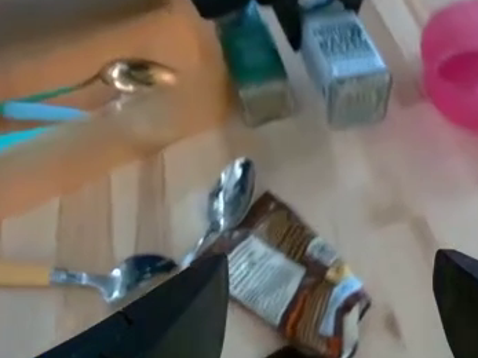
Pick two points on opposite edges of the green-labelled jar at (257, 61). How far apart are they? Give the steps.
Actual size: about 4.2 cm
Endpoints: (229, 73), (279, 53)
Size in the image = sqrt((279 - 229)^2 + (73 - 53)^2) = 54 px
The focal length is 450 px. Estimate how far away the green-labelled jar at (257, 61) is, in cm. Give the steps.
Distance from the camera = focal length * actual size / size in the image = 450 * 4.2 / 54 = 35.0 cm
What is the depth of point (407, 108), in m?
0.37
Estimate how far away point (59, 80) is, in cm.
41.4
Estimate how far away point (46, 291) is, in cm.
31.1
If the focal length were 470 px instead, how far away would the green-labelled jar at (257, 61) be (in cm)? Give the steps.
Distance from the camera = focal length * actual size / size in the image = 470 * 4.2 / 54 = 36.6 cm
